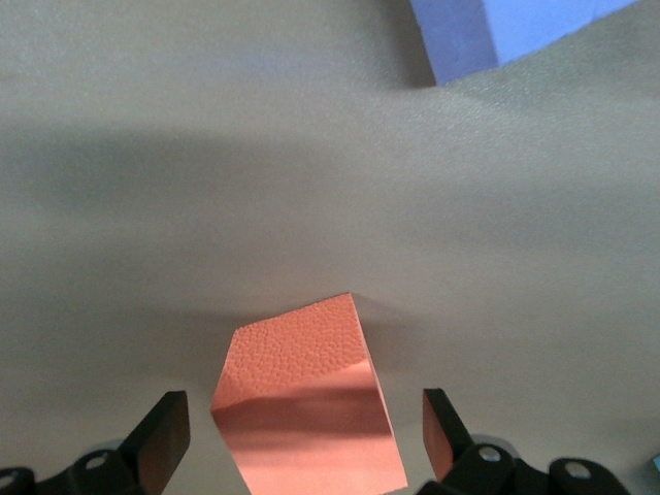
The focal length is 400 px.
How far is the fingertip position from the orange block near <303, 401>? about 2.8 cm
